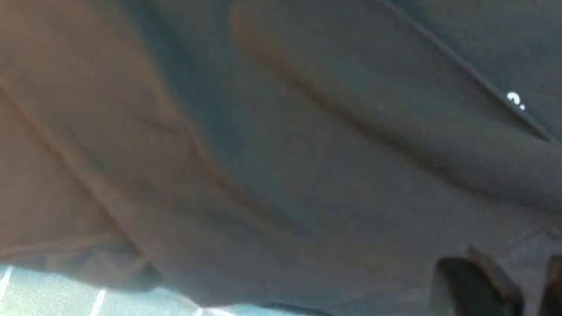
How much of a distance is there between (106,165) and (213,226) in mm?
64

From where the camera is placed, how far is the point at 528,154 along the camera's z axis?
13.15 inches

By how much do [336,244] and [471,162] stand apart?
0.077 meters

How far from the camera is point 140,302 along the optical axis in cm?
33.5

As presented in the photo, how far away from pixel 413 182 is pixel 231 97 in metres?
0.101

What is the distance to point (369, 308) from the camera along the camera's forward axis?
329mm

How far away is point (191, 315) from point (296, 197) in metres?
0.077

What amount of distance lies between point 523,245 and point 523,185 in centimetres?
2.9

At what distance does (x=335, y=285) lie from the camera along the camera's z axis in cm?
33.1

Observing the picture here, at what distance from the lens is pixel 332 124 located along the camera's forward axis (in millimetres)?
343

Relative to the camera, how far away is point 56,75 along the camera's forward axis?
35.5cm

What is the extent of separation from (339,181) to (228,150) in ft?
0.190

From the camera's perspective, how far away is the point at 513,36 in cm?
34.4

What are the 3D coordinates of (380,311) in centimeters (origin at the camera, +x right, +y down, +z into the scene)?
(4.7, 7.3, 32.8)

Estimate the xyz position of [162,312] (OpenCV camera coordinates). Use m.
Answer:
(-0.058, 0.076, 0.334)

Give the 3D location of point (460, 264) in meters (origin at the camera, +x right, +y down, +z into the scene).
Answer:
(0.028, 0.017, 0.107)

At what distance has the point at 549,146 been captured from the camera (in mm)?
334

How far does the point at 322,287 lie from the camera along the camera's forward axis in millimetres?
331
